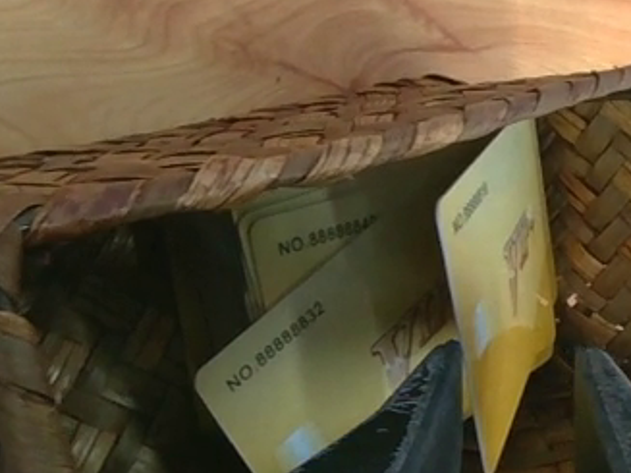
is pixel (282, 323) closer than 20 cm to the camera Yes
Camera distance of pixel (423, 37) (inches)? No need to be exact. 9 in
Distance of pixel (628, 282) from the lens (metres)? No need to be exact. 0.20 m
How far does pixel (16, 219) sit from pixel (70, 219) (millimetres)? 5 mm
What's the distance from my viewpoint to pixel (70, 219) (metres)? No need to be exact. 0.09 m
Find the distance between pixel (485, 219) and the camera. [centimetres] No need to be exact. 17 cm
